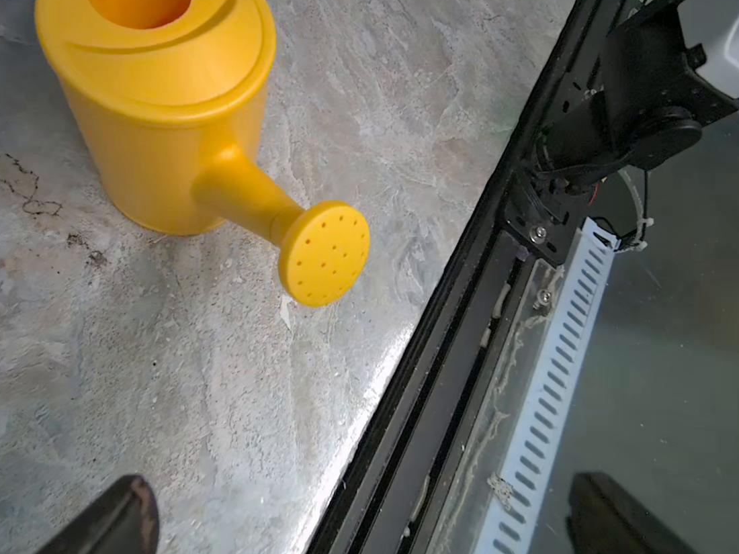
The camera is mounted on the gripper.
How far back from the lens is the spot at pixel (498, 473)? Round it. Somewhere near 33 centimeters.
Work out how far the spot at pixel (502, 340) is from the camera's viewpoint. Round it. It's about 36 centimeters away.
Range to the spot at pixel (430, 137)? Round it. Maybe 38 centimeters.
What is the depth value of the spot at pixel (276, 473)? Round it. The camera is 28 centimeters from the spot at pixel (276, 473).
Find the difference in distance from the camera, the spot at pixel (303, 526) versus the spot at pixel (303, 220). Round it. It's 11 centimeters deeper.
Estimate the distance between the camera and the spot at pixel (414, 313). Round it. It's about 34 centimeters away.
